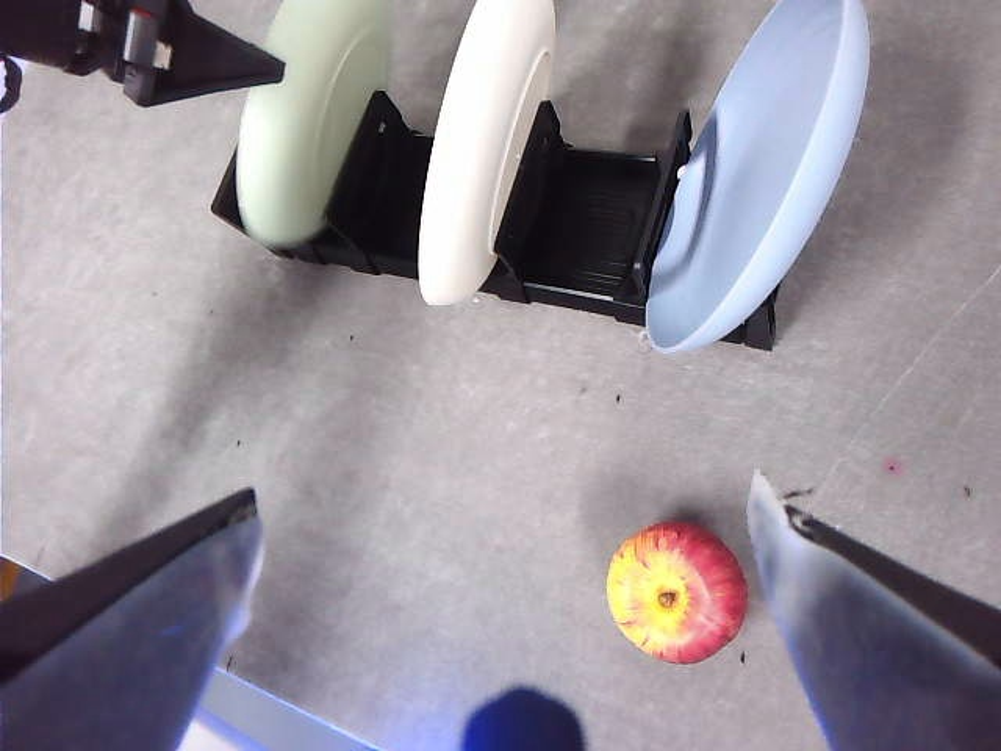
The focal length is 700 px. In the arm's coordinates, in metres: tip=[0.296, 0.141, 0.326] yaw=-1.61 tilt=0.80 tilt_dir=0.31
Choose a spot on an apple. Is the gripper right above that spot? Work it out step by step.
Apple: pixel (676, 579)
Spot straight below the gripper: (685, 606)
Error right in the image ≈ 0.003 m
Error up in the image ≈ 0.010 m
Image right, in the arm's axes = (cos(yaw), sin(yaw)) = (cos(-1.61), sin(-1.61)) = (-0.039, -0.999)
Image up, in the arm's axes = (-sin(yaw), cos(yaw)) = (0.999, -0.039)
Move = error right × image right + error up × image up = 0.003 × (-0.039, -0.999) + 0.010 × (0.999, -0.039) = (0.010, -0.003) m
New position = tip + move = (0.296, 0.141) + (0.010, -0.003) = (0.306, 0.138) m
Length of the move = √(0.010² + (-0.003)²) = 0.010 m
Lined up (within 0.02 m)? 0.010 < 0.02, so yes
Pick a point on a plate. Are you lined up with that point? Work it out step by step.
Plate: pixel (704, 257)
Spot straight below the gripper: (685, 606)
Error right in the image ≈ 0.031 m
Error up in the image ≈ 0.198 m
Image right, in the arm's axes = (cos(yaw), sin(yaw)) = (cos(-1.61), sin(-1.61)) = (-0.039, -0.999)
Image up, in the arm's axes = (-sin(yaw), cos(yaw)) = (0.999, -0.039)
Move = error right × image right + error up × image up = 0.031 × (-0.039, -0.999) + 0.198 × (0.999, -0.039) = (0.197, -0.039) m
New position = tip + move = (0.296, 0.141) + (0.197, -0.039) = (0.493, 0.102) m
Length of the move = √(0.197² + (-0.039)²) = 0.201 m
Lined up (within 0.02 m)? 0.201 ≥ 0.02, so no
